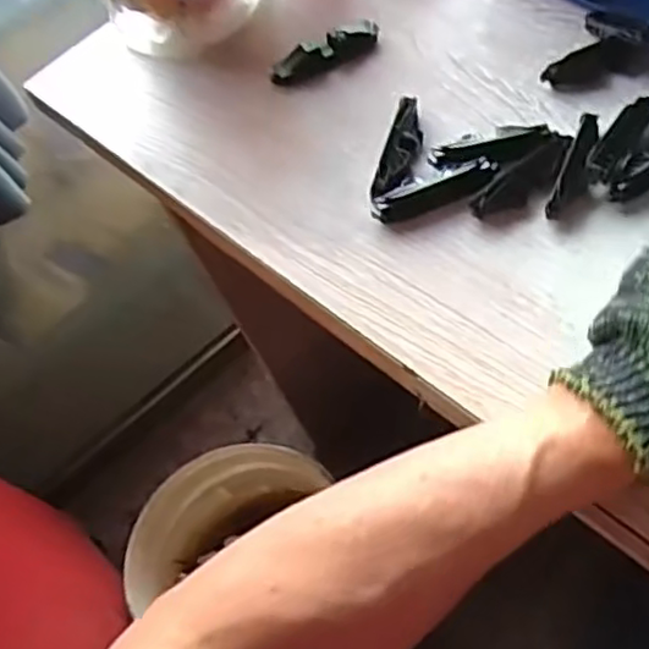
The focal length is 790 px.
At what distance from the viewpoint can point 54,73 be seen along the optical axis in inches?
23.56

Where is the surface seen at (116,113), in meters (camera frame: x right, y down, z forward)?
(-0.141, -0.148, 0.579)

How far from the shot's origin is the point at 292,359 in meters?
0.957

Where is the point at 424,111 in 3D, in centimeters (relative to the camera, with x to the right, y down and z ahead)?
(6.8, -14.3, 52.1)

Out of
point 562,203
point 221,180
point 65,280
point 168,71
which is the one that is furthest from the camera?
point 65,280

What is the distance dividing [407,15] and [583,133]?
17.9 centimetres

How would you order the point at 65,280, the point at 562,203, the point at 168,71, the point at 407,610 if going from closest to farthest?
1. the point at 407,610
2. the point at 562,203
3. the point at 168,71
4. the point at 65,280

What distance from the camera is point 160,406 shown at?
4.168 ft

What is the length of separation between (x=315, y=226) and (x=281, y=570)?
0.235m

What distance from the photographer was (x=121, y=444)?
4.125 feet

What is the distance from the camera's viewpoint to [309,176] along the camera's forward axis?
0.526 m

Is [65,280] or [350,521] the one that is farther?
[65,280]

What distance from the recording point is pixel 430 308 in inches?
17.82

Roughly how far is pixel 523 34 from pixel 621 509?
1.125 ft

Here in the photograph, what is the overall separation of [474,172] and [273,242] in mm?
132

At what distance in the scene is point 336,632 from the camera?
0.334m

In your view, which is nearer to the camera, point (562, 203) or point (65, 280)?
point (562, 203)

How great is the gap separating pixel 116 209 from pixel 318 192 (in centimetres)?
85.7

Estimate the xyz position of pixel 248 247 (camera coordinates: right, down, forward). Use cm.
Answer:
(-4.4, -4.8, 49.8)

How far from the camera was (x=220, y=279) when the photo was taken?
880mm

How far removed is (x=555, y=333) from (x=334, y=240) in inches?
5.88

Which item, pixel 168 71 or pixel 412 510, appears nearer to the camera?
pixel 412 510

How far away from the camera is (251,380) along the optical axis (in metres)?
1.295
